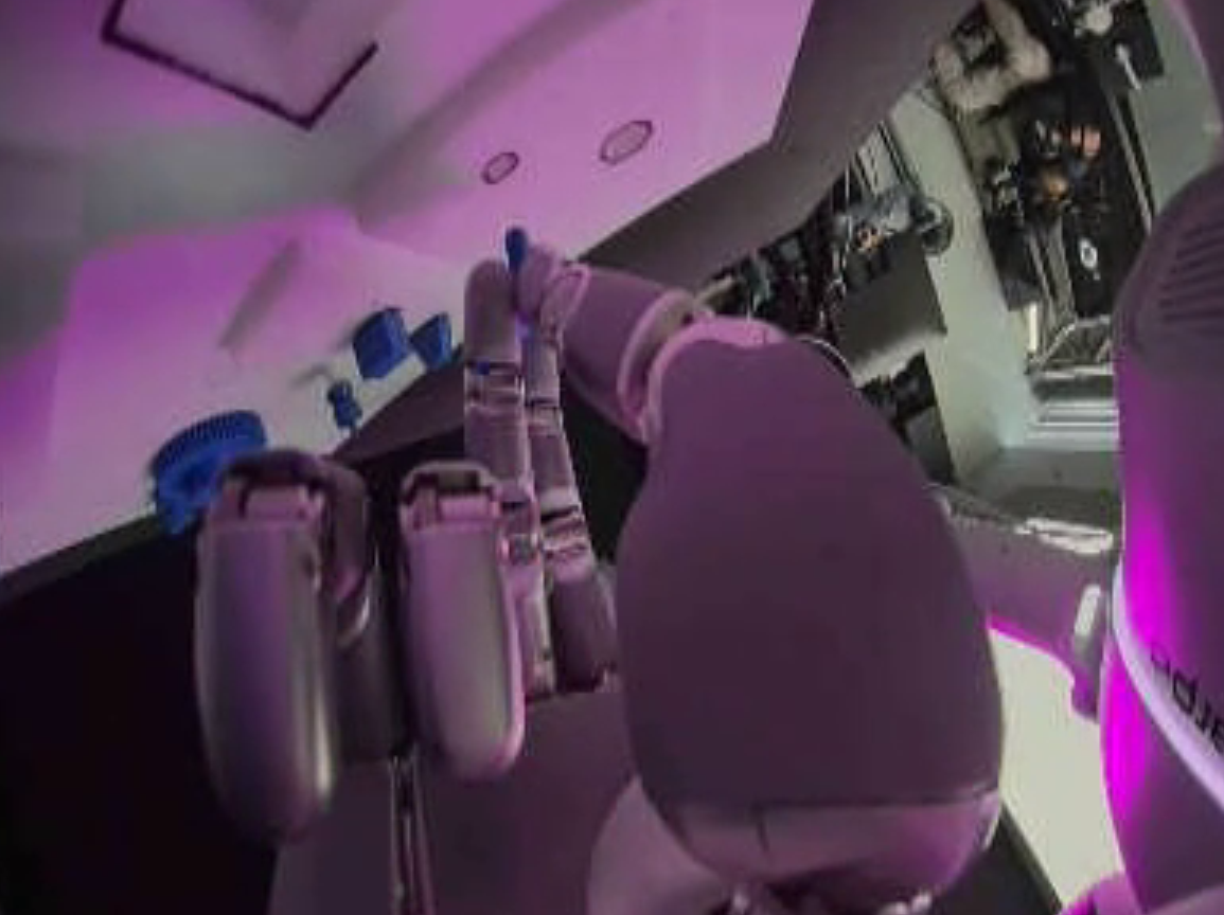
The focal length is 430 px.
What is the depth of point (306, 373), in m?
0.164
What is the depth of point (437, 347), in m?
0.197
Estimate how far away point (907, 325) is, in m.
1.333
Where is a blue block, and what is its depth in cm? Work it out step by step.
Position in the image: (379, 344)
Edges: (373, 316), (389, 374)
Span in the image = √((389 − 373)² + (374 − 316)²) = 60 px
Real span ≈ 2.1 cm
Distance from the camera = focal length × real span ÷ span in the image = 430 × 2.1 ÷ 60 = 15.1 cm
